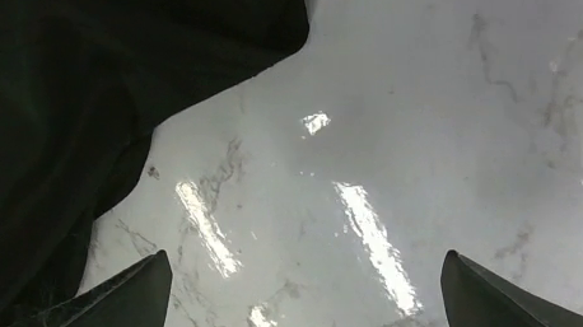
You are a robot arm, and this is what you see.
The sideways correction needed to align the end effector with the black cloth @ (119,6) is 6.2 cm left.
